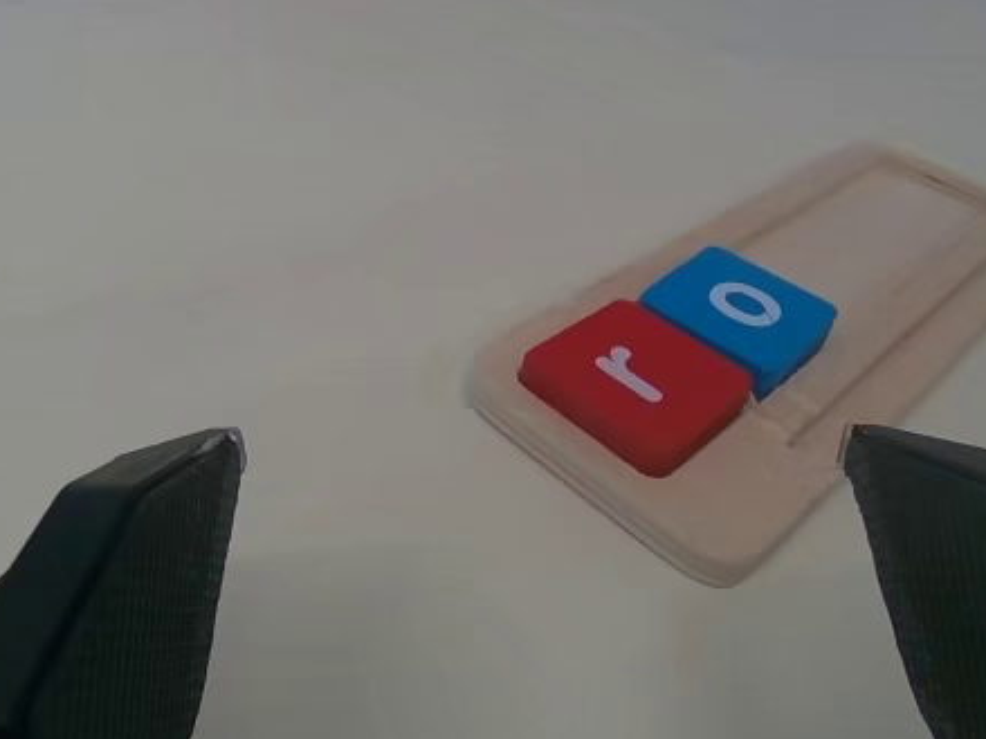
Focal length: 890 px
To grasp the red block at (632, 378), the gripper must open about 3.4 cm.
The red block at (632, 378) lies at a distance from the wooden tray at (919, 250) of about 10.9 cm.
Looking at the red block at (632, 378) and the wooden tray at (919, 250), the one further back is the wooden tray.
